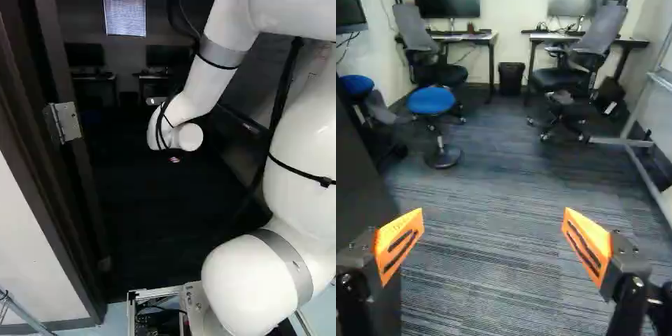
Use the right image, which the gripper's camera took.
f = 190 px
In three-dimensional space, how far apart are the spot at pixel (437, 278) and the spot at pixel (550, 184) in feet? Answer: Around 3.2 feet, point to point.
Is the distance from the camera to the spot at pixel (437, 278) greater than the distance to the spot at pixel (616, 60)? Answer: No
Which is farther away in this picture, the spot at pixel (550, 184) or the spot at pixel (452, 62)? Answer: I'd go with the spot at pixel (452, 62).
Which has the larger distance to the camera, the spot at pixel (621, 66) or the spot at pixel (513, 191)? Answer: The spot at pixel (621, 66) is the farther one.
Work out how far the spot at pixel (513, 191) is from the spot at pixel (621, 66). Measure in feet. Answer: About 7.5 feet.
